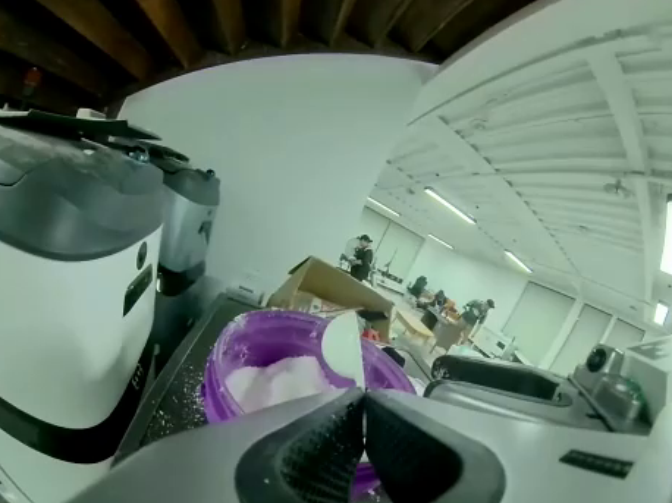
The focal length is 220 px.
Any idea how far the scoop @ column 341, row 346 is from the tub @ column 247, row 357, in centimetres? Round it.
About 11 cm.
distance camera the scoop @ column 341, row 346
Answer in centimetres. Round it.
About 14 cm.
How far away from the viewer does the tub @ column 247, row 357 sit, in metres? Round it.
About 0.19 m.
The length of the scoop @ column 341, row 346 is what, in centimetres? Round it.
About 4 cm.
